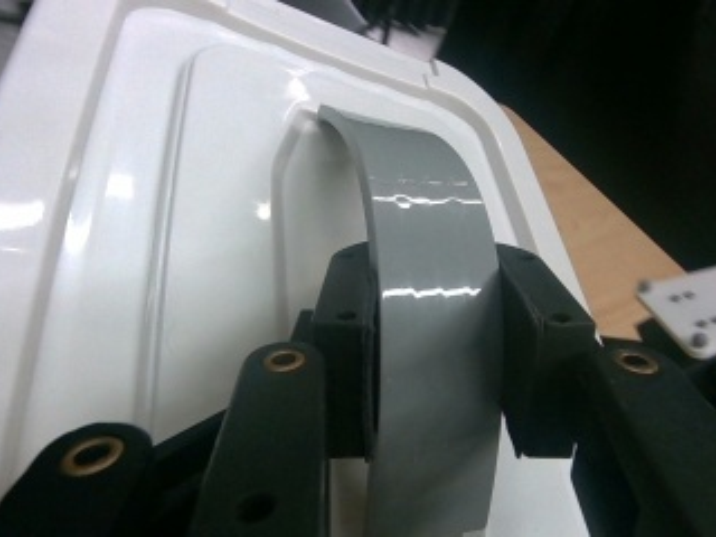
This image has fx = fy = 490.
Who's closer to the camera, the surface at 336,365 or the surface at 68,287? The surface at 336,365
The surface at 676,184 — depth? 116.5 centimetres
Report the depth value at the surface at 106,211. 14.1 centimetres
which one closer to camera, the surface at 19,166 or the surface at 388,296? The surface at 388,296
What is the distance between the camera and the surface at 144,314? 12.5 centimetres
